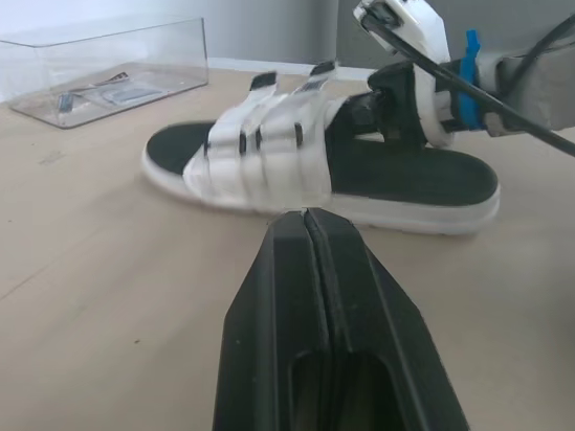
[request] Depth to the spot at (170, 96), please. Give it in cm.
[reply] 58.1cm
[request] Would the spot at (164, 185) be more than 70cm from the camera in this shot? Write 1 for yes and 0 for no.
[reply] 0
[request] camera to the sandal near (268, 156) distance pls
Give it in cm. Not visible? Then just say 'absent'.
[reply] 28.1cm
